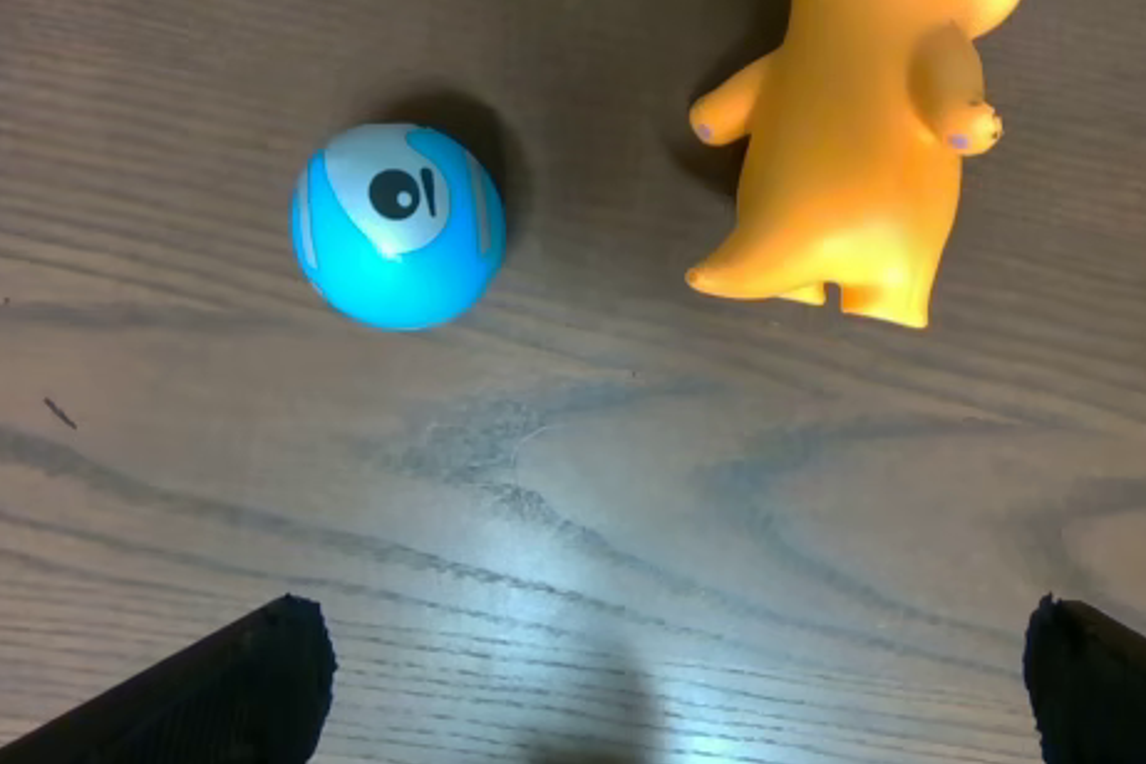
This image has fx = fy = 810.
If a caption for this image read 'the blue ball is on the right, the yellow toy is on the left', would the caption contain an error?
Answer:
Yes
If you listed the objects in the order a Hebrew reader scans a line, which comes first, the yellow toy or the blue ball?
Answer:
The yellow toy
